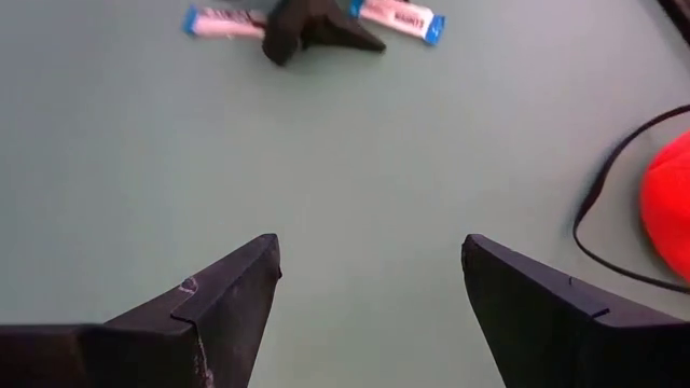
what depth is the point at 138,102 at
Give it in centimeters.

33.6 cm

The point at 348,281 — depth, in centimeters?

29.2 cm

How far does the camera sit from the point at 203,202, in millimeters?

309 mm

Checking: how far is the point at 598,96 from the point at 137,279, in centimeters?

46.5 cm

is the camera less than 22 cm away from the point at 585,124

Nope

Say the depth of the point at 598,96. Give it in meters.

0.349 m

